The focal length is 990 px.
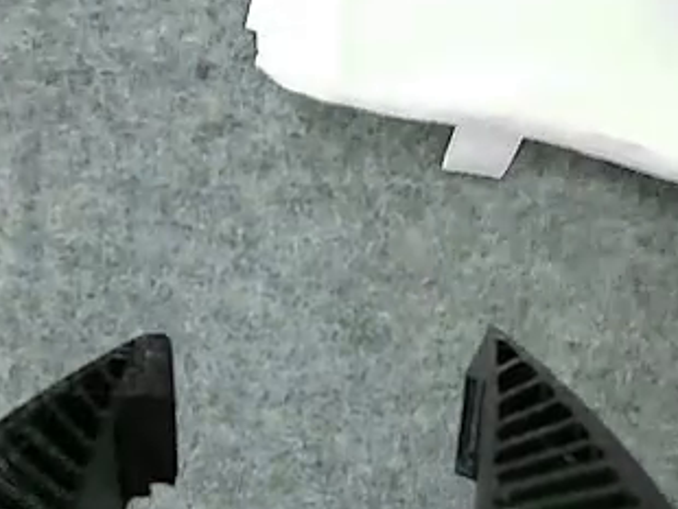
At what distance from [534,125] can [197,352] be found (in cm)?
9.4

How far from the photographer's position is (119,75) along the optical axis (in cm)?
22.7

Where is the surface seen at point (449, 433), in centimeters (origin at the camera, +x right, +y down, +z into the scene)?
(2.6, 4.3, 24.7)

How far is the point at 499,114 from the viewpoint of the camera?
0.221 meters

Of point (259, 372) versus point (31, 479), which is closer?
point (31, 479)

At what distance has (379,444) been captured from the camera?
0.809 feet

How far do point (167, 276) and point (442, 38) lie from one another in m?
0.085

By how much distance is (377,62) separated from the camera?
218 mm

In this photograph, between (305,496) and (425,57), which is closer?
(425,57)

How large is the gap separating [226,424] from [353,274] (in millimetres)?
48

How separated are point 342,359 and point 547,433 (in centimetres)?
13.3

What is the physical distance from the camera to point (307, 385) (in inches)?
9.55

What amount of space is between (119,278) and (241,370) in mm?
37

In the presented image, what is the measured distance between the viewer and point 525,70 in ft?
0.740

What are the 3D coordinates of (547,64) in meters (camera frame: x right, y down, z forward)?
(0.046, -0.043, 0.228)

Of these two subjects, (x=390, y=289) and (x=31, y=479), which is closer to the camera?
(x=31, y=479)

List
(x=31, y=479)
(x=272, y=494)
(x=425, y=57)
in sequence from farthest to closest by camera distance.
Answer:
1. (x=272, y=494)
2. (x=425, y=57)
3. (x=31, y=479)

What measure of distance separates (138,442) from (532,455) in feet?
0.149

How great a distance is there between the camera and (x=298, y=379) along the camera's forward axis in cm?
24.2

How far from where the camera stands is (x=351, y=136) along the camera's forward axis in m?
0.233

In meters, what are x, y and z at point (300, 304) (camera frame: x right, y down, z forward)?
(-0.009, 0.012, 0.239)

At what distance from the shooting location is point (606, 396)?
24.9 cm

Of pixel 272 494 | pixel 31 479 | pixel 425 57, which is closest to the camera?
pixel 31 479
